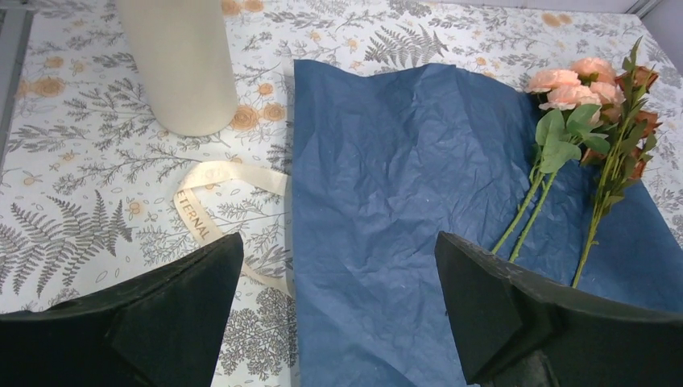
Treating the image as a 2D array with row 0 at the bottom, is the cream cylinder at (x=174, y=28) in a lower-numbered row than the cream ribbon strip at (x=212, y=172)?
No.

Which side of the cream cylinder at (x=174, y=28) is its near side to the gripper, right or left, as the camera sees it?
Right.

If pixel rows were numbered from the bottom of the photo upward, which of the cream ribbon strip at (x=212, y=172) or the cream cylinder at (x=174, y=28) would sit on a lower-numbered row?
The cream ribbon strip.

